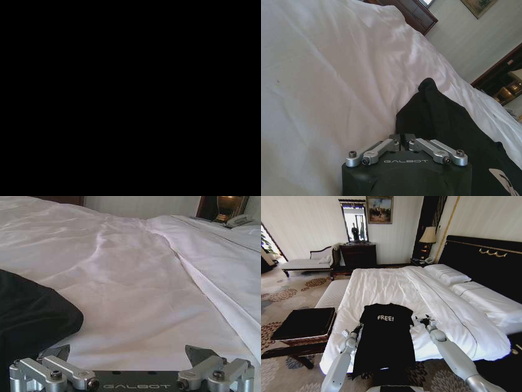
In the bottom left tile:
The estimated depth of the spot at (116,339) from the camera is 28.5 cm.
The spot at (76,335) lies at roughly 28.0 cm from the camera.
As the crow flies, the spot at (116,339) to the spot at (126,229) is 78.5 cm.
The estimated depth of the spot at (126,229) from the camera is 100.3 cm.
Ranking the spot at (166,232) and the spot at (140,326) by depth, the farther comes out as the spot at (166,232).
From where the picture was taken, the spot at (98,276) is about 46.0 cm away.
The segment joining the spot at (76,335) and the spot at (166,232) has a length of 68.0 cm.
As far as I can tell, the spot at (226,305) is 38.3 cm from the camera.
